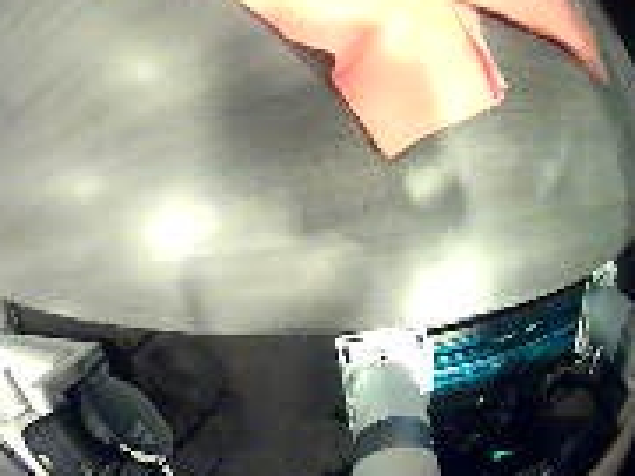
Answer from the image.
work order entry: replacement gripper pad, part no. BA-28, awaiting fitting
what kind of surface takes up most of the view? a greyish, shiny tabletop
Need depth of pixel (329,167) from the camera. 25.1 centimetres, roughly.
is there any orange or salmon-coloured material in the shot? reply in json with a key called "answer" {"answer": "yes"}
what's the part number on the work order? BA-28
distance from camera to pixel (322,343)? Estimated at 124.6 centimetres.
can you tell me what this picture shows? a wrist or gripper camera's blurry view of a grey, shiny surface with a salmon-coloured piece of cloth or paper near the top and parts of the gripper along the bottom.
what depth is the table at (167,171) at 25.4 centimetres from the camera.
